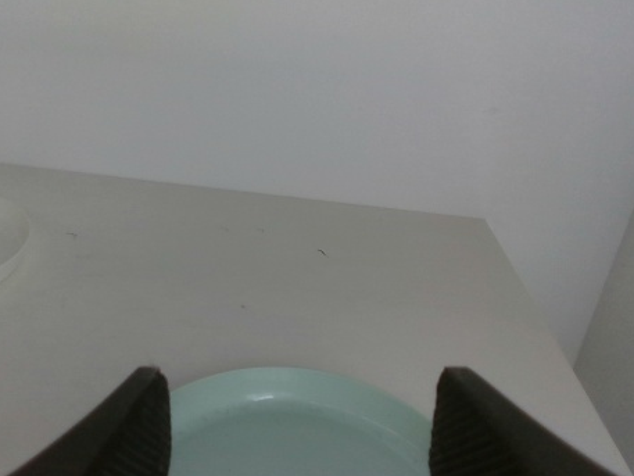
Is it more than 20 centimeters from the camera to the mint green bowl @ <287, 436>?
yes
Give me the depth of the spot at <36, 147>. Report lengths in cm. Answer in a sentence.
Measured from the camera, the spot at <36, 147> is 63 centimeters away.
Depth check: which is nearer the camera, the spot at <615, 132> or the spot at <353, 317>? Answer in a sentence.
Of the spot at <353, 317> and the spot at <615, 132>, the one nearer the lens is the spot at <353, 317>.
